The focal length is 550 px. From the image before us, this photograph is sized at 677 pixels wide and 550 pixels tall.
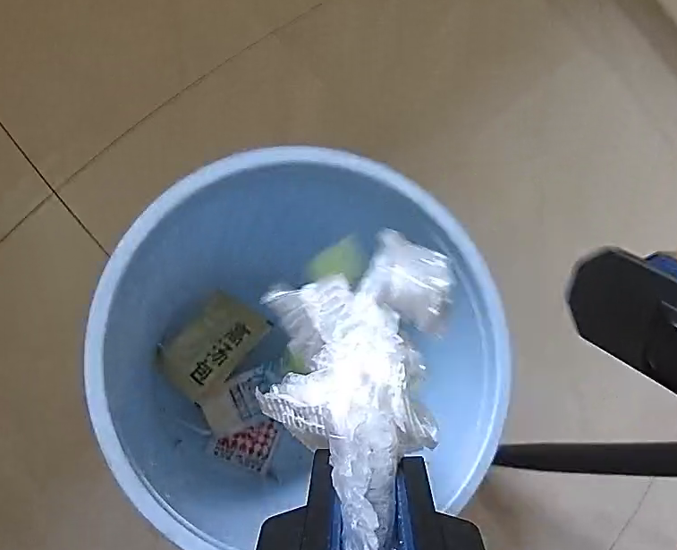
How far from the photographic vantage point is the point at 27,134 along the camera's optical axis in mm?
557

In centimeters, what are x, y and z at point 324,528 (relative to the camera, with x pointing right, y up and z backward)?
(-0.3, -4.4, -9.1)

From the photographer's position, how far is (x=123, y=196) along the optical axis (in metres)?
0.577

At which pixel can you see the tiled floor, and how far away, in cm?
[273, 17], 67.6 cm

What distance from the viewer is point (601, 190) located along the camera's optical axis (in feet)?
2.482

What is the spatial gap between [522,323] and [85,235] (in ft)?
1.695

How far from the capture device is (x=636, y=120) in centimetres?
81.9

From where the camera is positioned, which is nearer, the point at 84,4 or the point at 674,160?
the point at 84,4

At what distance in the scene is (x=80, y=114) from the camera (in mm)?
580

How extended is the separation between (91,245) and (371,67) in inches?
15.93

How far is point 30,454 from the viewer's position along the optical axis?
0.487 m

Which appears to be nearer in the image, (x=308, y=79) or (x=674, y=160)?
(x=308, y=79)

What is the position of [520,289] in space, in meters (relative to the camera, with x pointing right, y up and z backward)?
(0.225, -0.016, -0.681)

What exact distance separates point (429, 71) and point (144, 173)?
15.38 inches

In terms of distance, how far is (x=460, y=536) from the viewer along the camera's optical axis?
0.087m

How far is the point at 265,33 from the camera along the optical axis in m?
0.668

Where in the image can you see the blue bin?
(467,286)

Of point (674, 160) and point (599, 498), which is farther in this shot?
point (674, 160)
